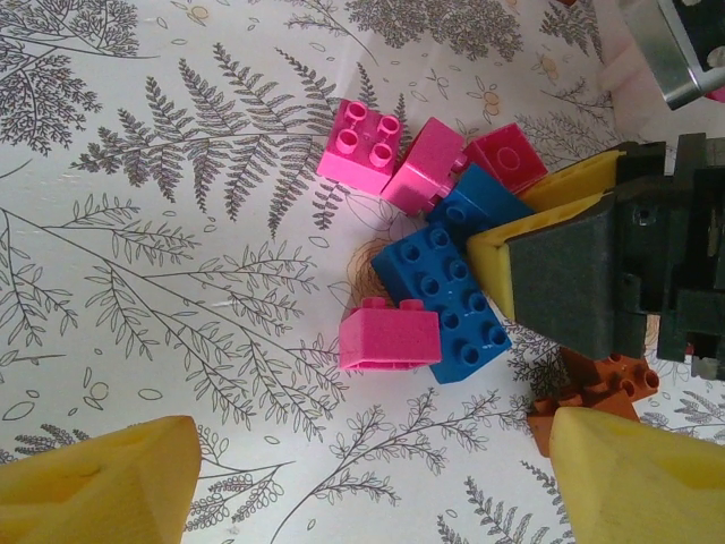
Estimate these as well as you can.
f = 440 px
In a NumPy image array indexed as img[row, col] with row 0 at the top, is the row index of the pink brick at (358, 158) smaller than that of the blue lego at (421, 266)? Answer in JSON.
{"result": "yes"}

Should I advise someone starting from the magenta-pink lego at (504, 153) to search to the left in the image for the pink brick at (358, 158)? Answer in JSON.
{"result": "yes"}

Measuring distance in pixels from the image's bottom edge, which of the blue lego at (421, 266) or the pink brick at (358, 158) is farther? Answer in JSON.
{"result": "the pink brick"}

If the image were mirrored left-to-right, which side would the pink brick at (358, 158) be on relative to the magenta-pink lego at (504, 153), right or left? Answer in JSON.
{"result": "right"}

